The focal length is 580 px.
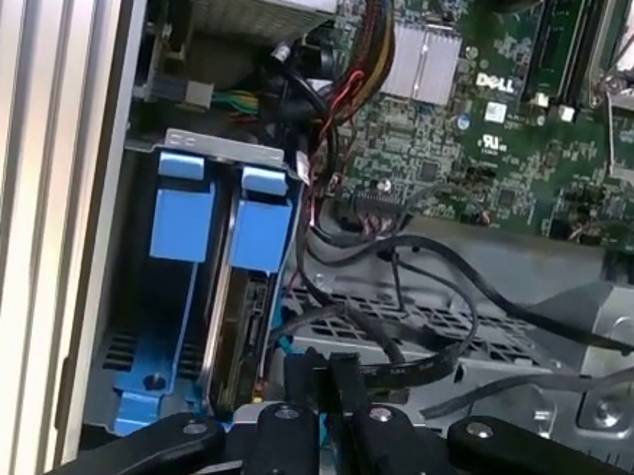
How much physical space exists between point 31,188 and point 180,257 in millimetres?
181

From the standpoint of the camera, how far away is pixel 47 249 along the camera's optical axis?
347 mm

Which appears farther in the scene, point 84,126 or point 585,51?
point 585,51

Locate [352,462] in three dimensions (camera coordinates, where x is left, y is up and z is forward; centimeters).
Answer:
(-0.7, -4.3, 11.4)

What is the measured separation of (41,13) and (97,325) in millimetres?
216

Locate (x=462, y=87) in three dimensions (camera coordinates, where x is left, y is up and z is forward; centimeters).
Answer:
(-9.1, 9.4, 36.2)

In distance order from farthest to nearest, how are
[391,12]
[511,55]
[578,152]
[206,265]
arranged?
[578,152]
[511,55]
[391,12]
[206,265]

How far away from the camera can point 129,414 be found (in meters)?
0.221

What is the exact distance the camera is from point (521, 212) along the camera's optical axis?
1.296 feet

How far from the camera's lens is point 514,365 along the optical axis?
321 millimetres

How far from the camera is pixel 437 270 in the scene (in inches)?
15.82

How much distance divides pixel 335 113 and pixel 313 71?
0.047 meters

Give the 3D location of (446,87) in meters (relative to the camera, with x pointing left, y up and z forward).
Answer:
(-0.079, 0.092, 0.353)

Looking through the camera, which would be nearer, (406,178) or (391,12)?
(391,12)

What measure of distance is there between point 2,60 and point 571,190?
37.3cm

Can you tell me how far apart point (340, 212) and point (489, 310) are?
126mm

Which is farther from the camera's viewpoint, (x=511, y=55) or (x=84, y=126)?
(x=511, y=55)

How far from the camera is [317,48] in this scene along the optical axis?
1.066 feet

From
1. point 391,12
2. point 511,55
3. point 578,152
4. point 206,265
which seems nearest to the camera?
point 206,265

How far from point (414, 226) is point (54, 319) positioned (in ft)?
0.792

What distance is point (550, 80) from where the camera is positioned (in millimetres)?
352

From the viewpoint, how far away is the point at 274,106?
0.290 meters

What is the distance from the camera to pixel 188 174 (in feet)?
0.660
